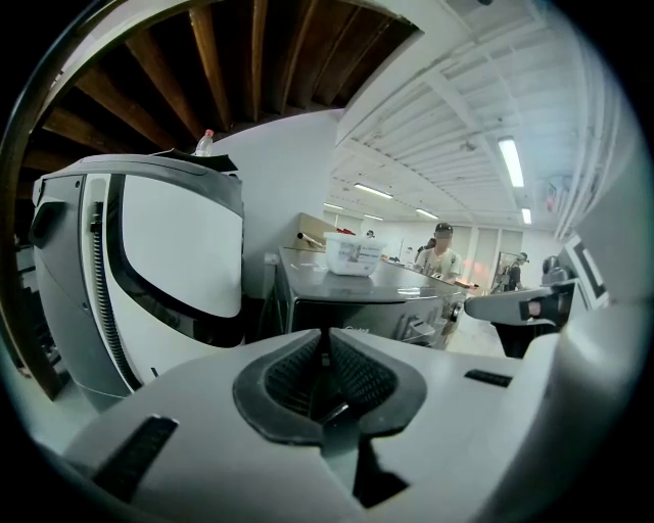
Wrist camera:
> Which sits further from the lens, point [270, 228] or point [433, 145]? Reply in plain English.
Farther: point [433, 145]
> Measure how far point [433, 145] and point [263, 143] are from each other. Round it. Reply in plain English.
Roughly 2.3 m.
> Tell me the distance between the camera and point [263, 143]. Round it. Reply in plain English.
It's about 1.2 m away.
